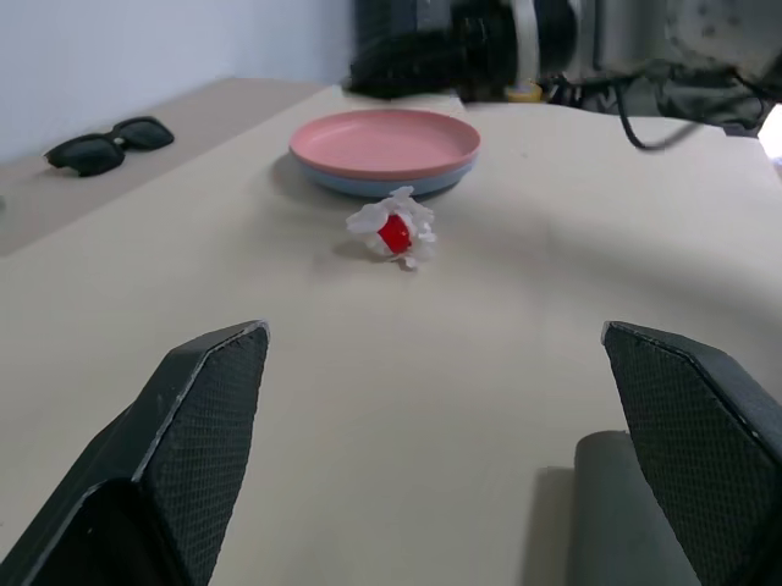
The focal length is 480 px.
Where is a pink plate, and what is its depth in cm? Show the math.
Position in the image: (433, 145)
Endpoints: (290, 145), (479, 145)
Size in the image = 479 − 290 = 189 px
Physical size ≈ 18.7 cm
Distance from the camera = focal length × physical size ÷ size in the image = 480 × 18.7 ÷ 189 = 47.5 cm
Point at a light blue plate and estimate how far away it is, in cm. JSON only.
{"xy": [362, 188], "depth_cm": 41.6}
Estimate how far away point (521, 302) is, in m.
0.316
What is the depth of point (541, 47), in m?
0.277
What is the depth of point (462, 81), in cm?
28.9
